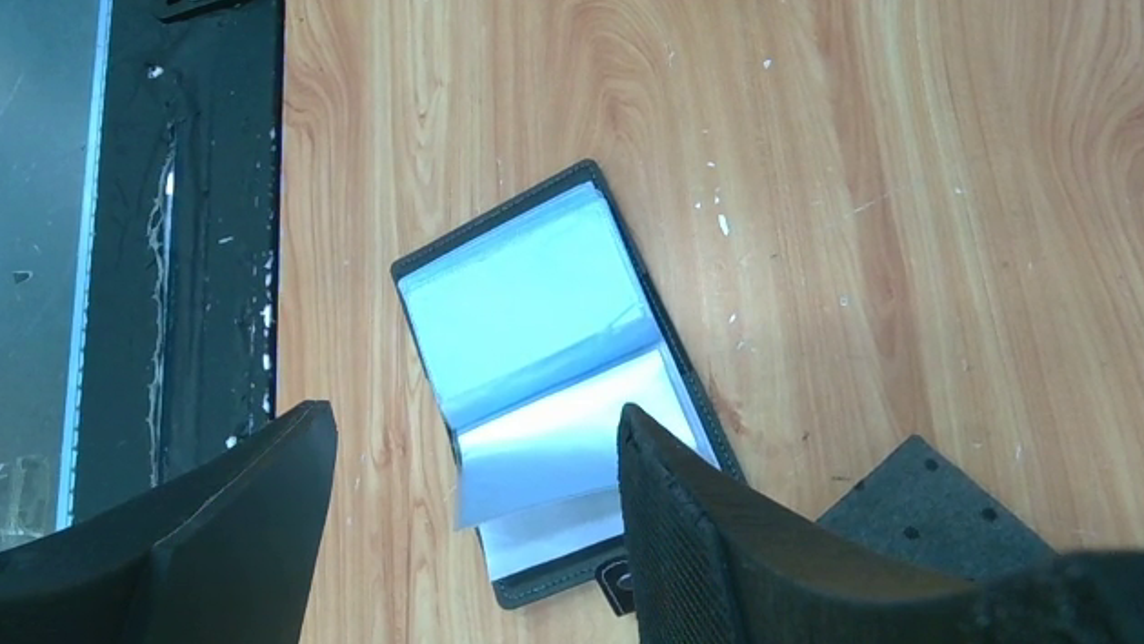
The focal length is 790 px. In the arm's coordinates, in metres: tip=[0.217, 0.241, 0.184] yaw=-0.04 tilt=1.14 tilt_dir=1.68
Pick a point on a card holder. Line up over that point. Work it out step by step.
Card holder: pixel (593, 564)
Spot straight below the gripper: (624, 473)
Error right in the image ≈ -0.011 m
Error up in the image ≈ -0.033 m
Image right, in the arm's axes = (cos(yaw), sin(yaw)) = (cos(-0.04), sin(-0.04)) = (0.999, -0.040)
Image up, in the arm's axes = (-sin(yaw), cos(yaw)) = (0.040, 0.999)
Move = error right × image right + error up × image up = -0.011 × (0.999, -0.040) + (-0.033) × (0.040, 0.999) = (-0.012, -0.033) m
Goal = tip + move = (0.217, 0.241) + (-0.012, -0.033) = (0.205, 0.208) m
Length of the move = √((-0.012)² + (-0.033)²) = 0.035 m
Already lined up (within 0.02 m)? 0.035 ≥ 0.02, so no
